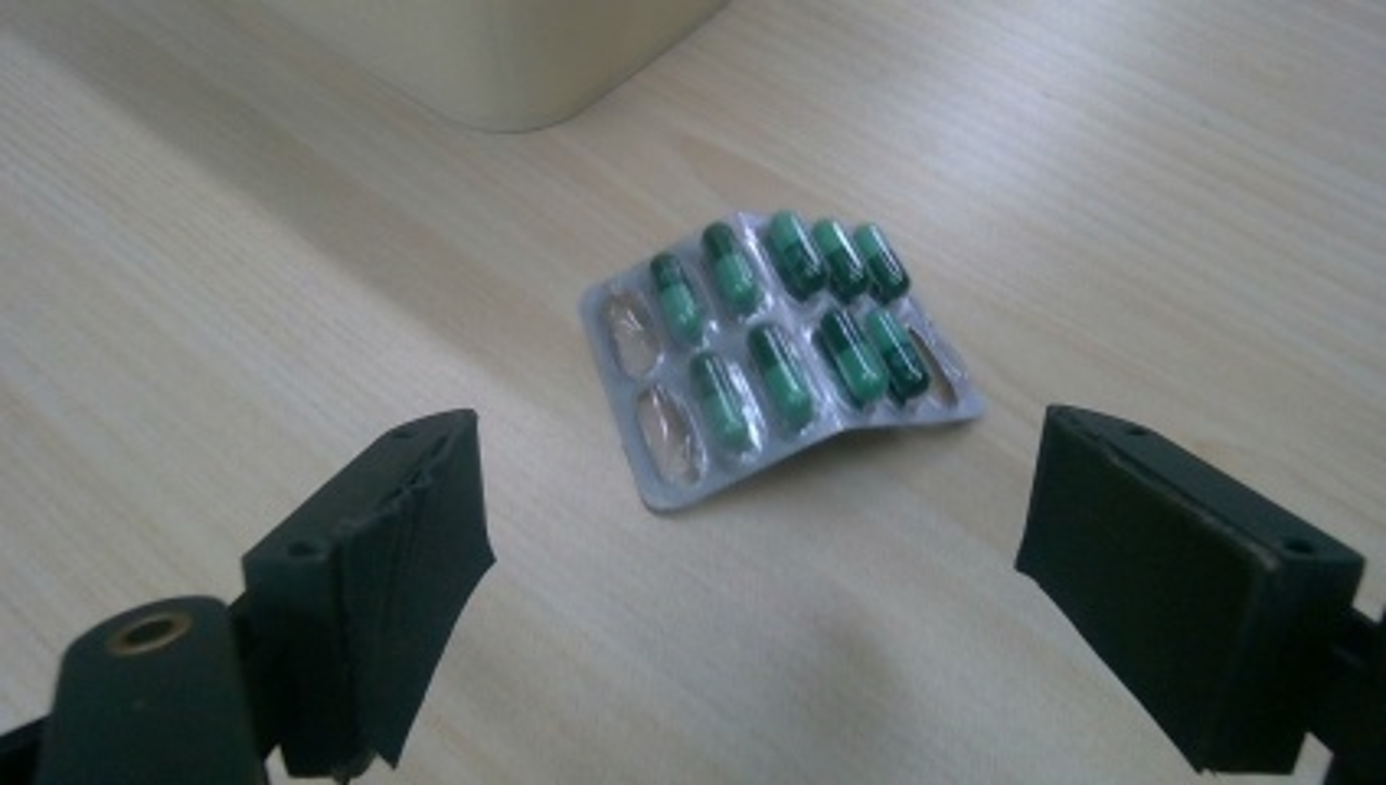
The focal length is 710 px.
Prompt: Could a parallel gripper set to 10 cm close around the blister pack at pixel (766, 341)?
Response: Yes.

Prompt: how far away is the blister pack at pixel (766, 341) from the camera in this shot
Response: 13.9 cm.

